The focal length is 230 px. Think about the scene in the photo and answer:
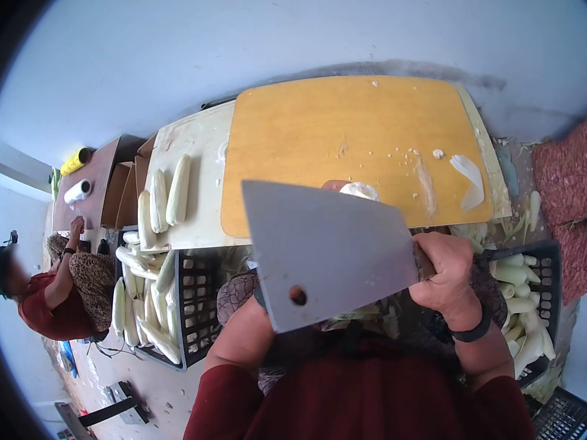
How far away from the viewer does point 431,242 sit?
0.193 meters

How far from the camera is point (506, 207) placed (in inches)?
13.52

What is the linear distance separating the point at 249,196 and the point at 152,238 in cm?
51.4

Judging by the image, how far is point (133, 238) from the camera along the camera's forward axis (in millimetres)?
606

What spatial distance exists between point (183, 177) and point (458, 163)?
0.631 metres

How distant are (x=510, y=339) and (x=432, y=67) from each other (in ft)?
2.558

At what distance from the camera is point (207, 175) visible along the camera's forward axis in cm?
50.5

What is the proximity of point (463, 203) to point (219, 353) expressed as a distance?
1.659 ft

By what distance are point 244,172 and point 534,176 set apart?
1.082 meters

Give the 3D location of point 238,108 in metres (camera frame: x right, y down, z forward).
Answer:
(-0.146, -0.277, 0.507)

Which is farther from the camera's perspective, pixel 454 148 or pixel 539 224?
pixel 539 224

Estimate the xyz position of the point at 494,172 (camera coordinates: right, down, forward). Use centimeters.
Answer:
(47.1, -11.6, 36.8)

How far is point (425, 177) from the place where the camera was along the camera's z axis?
38.8cm

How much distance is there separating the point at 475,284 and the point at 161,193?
715 millimetres

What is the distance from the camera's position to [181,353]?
0.509m

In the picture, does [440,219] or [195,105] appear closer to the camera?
[440,219]

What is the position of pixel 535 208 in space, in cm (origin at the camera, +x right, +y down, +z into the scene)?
(91.4, -4.6, 47.8)

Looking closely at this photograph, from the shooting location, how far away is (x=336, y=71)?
0.496 m

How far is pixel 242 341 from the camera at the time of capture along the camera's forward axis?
0.257 meters

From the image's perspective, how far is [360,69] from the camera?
0.475 m
